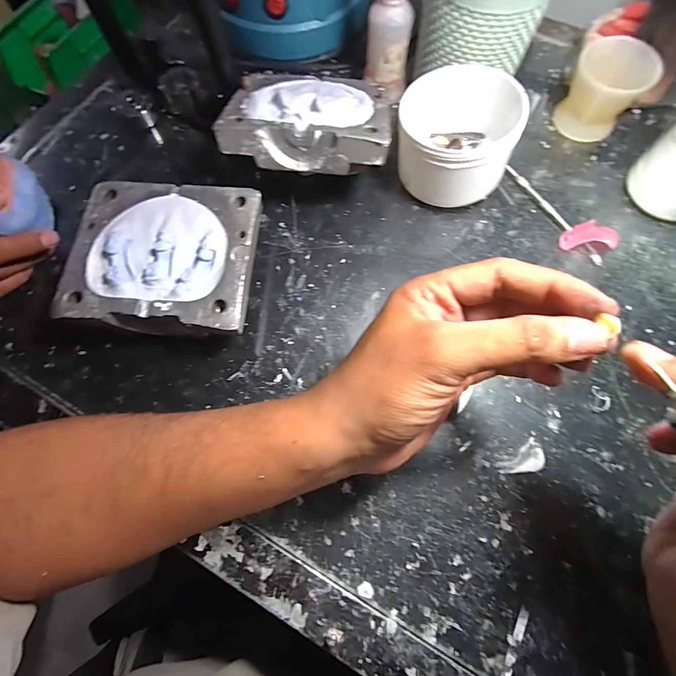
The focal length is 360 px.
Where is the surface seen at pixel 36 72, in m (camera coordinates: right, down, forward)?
(-0.384, -0.338, 0.453)

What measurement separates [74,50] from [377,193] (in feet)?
1.344

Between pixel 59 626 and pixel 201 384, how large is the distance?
99.9 centimetres

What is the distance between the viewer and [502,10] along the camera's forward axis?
0.254m

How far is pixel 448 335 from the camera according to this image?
0.486 feet

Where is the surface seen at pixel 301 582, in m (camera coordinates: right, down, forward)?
(-0.023, 0.154, 0.224)

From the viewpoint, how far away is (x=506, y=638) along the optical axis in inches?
8.35

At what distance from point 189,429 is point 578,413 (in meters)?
0.258

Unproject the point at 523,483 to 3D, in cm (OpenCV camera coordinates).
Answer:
(12.5, 9.8, 24.0)

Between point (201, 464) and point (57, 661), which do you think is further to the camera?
point (57, 661)

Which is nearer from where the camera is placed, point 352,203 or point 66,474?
point 66,474

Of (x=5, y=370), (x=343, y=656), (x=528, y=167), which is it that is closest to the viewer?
(x=343, y=656)

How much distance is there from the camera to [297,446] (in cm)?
16.5

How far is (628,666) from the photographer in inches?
8.21

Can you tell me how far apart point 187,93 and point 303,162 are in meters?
0.172

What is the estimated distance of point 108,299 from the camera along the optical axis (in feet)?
0.799

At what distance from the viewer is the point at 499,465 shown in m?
0.244

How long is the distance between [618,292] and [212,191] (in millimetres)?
332

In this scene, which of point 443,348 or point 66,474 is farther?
point 66,474

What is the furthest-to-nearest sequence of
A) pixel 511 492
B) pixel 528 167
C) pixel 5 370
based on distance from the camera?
1. pixel 528 167
2. pixel 5 370
3. pixel 511 492

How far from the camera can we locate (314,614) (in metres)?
0.218

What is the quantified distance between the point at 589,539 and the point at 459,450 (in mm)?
95

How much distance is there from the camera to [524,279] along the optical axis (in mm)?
163
